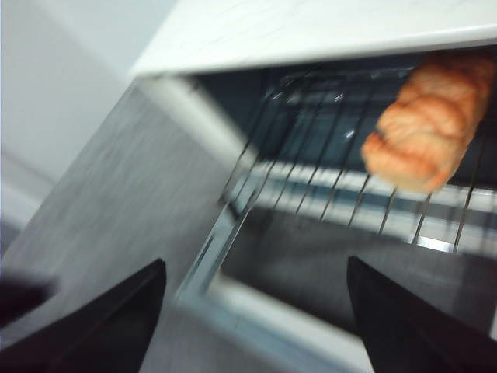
<question>What forward distance along the gripper's axis separates the fingertips from the bread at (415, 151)? Answer in a sentence.</question>
<answer>The gripper's remaining advance to be level with the bread is 102 mm.</answer>
<question>How far does the bread sit to either side of the jaws? Answer in a sentence.</question>
<answer>The off-center distance of the bread from the gripper centerline is 96 mm to the right.</answer>
<question>Up or down from the gripper's aim in the wrist cam: how far to the bread? Answer in a sentence.</question>
<answer>To line the gripper up with the bread in its own frame, it must move 15 mm up.</answer>
